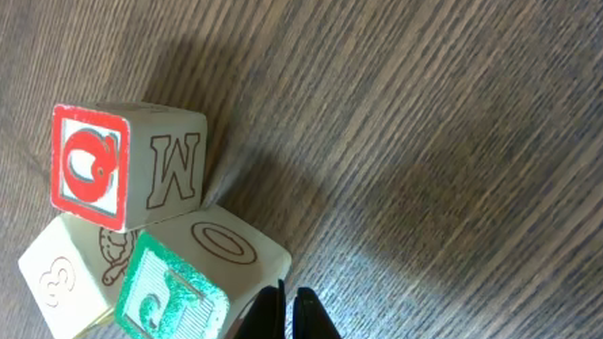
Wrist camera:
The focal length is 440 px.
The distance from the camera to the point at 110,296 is 11.9 centimeters.
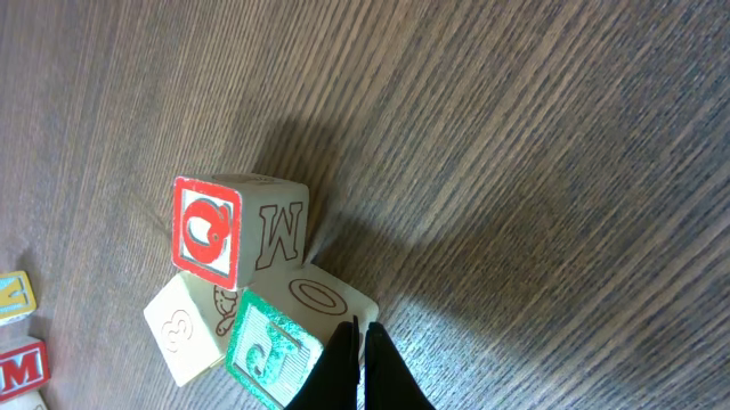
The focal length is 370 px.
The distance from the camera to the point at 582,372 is 9.0 centimeters.
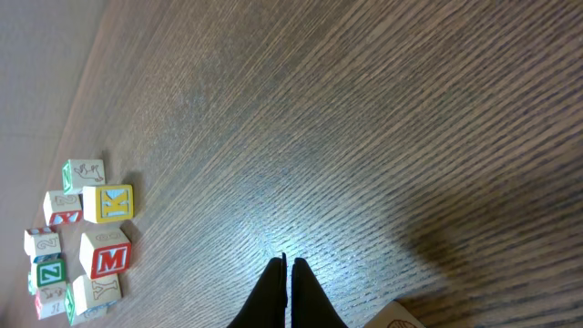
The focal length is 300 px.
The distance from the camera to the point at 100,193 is 23.7 centimeters.
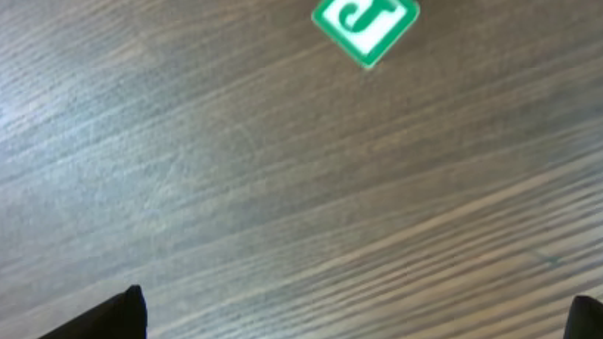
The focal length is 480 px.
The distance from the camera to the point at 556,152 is 19.7 centimeters.
